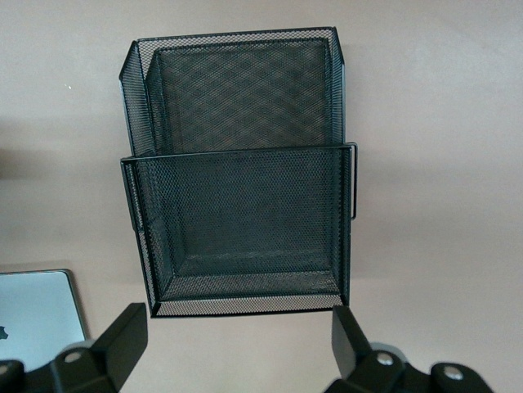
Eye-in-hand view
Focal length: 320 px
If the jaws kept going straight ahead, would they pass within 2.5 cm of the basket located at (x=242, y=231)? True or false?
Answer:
false
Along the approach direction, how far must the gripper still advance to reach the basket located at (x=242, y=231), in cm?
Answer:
35.0 cm
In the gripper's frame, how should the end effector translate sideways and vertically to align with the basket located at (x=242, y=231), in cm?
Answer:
2.0 cm left, 3.5 cm down
